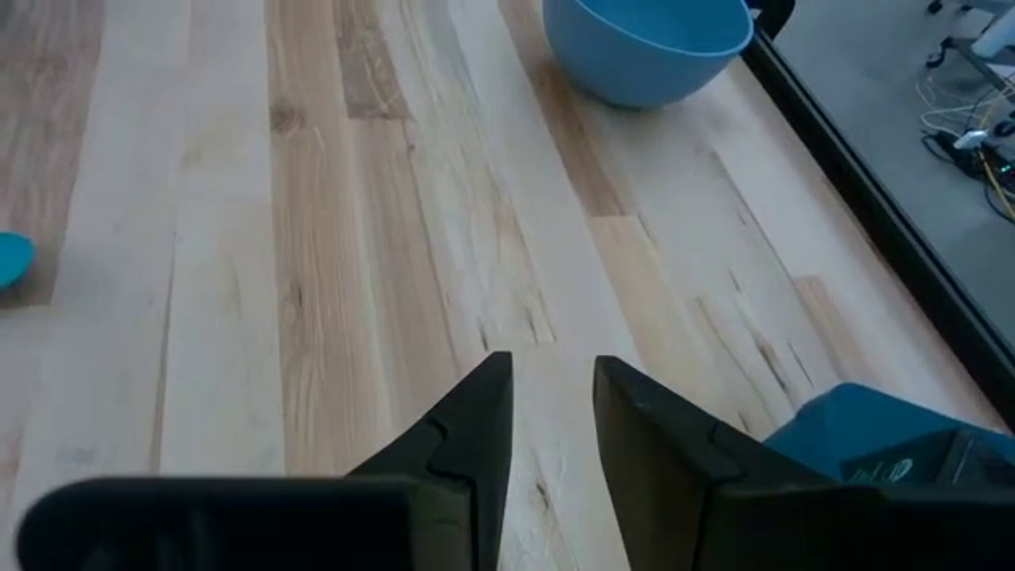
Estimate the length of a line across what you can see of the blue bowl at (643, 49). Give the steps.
Physical size ~ 11.7 cm
Opposite edges: (555, 53), (736, 53)
Apparent size = 736 - 555 = 181 px
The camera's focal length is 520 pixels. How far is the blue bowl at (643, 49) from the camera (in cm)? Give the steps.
Depth = focal length * physical size / apparent size = 520 * 11.7 / 181 = 33.6 cm
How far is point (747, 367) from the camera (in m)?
0.289
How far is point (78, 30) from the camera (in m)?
0.299
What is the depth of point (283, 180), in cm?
27.9
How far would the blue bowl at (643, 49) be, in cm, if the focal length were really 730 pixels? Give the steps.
Depth = focal length * physical size / apparent size = 730 * 11.7 / 181 = 47.2 cm
